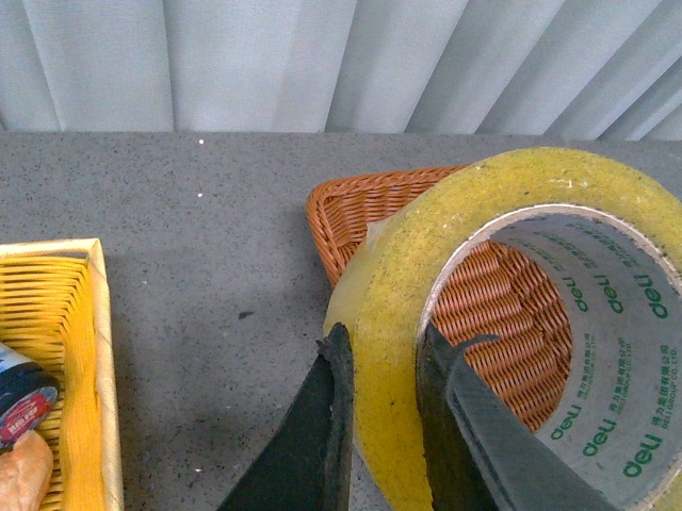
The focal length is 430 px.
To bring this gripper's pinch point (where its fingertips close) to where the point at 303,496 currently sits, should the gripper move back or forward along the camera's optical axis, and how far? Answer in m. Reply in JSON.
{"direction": "back", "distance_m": 0.046}

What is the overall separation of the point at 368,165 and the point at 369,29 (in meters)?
0.140

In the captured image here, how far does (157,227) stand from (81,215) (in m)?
0.060

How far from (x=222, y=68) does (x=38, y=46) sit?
14.2cm

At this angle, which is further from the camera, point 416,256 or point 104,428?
point 104,428

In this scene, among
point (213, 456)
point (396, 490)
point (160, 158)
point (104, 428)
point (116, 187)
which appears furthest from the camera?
point (160, 158)

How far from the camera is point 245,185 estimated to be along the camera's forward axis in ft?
1.392

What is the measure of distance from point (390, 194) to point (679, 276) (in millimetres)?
300

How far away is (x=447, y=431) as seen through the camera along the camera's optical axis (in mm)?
78

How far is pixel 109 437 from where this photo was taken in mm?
217

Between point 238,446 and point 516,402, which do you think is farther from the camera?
point 516,402

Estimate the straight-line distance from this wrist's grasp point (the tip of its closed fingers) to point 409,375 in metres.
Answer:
0.011

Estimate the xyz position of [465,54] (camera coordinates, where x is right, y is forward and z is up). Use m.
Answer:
(0.141, 0.481, 0.236)

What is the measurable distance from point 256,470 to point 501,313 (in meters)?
0.374

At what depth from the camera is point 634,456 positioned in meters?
0.115

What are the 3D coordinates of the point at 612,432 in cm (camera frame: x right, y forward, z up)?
(7.9, 12.3, -5.0)

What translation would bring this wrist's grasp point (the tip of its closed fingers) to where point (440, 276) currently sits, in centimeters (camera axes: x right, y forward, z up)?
(1.3, -0.4, 1.5)

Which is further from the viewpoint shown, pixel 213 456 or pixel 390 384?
pixel 213 456

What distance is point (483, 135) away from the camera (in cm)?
59.2

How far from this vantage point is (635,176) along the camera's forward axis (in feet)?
0.350

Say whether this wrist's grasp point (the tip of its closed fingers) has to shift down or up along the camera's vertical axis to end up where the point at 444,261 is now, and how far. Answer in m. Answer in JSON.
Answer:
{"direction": "up", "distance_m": 0.019}

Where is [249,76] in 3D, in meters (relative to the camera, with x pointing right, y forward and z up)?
(-0.088, 0.410, 0.180)

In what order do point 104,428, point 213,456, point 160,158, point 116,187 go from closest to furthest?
point 104,428, point 213,456, point 116,187, point 160,158

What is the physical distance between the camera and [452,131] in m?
0.580

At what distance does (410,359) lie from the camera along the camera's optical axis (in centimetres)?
9.6

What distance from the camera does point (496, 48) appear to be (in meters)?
0.480

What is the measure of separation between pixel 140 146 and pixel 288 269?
0.193m
